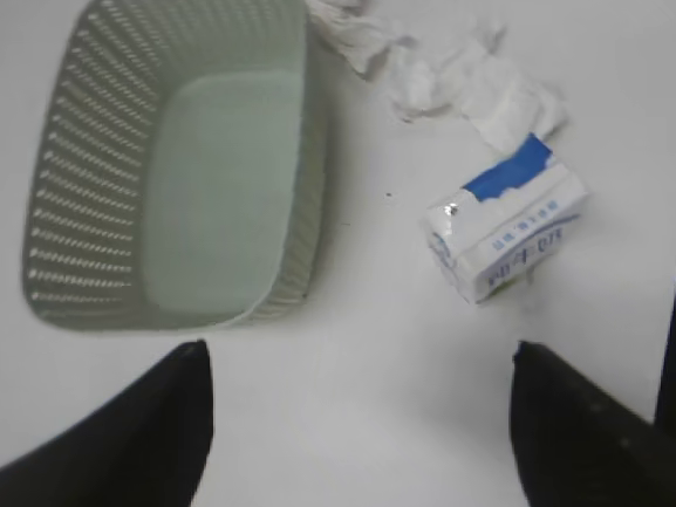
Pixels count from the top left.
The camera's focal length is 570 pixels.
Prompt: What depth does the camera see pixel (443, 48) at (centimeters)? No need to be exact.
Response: It's 38 centimeters away.

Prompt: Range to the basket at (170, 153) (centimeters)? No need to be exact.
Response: I'd say 42 centimeters.

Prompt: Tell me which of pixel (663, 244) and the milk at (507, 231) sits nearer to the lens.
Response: The milk at (507, 231), I think.

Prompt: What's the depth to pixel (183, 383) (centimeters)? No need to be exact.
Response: 10 centimeters or so.

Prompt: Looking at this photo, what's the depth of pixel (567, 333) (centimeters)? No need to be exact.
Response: 33 centimeters.

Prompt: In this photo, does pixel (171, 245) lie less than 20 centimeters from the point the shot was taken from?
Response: Nope

